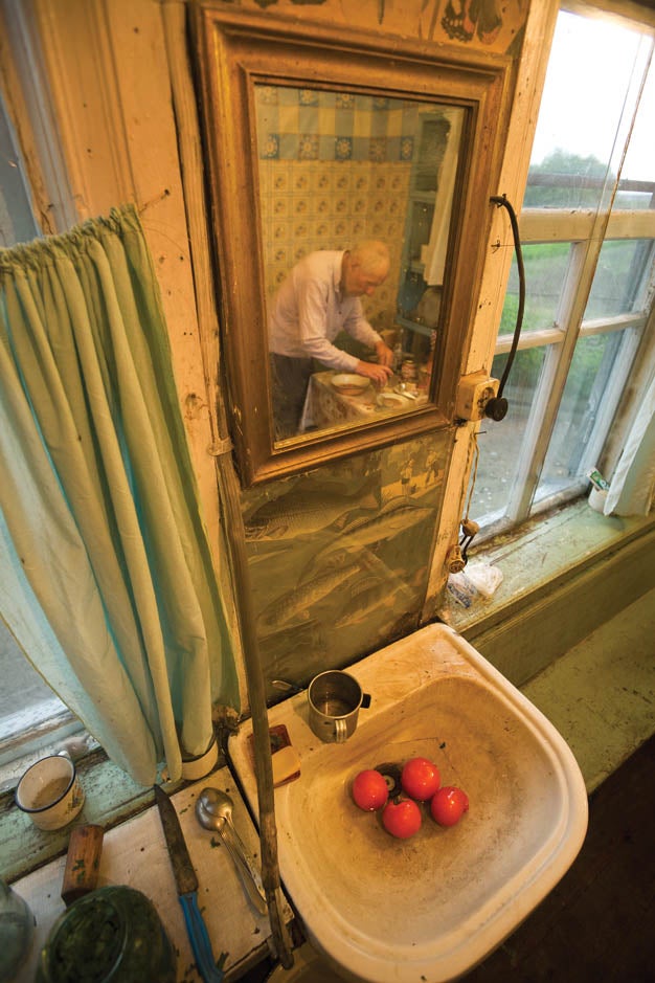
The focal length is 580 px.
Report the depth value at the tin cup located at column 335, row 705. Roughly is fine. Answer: roughly 83 cm
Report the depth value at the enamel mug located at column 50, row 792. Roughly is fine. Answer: roughly 71 cm
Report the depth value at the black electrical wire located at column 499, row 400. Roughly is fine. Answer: roughly 77 cm
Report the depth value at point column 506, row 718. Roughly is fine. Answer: roughly 81 cm
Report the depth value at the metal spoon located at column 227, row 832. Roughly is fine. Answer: roughly 69 cm
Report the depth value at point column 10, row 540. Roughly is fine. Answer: roughly 50 cm
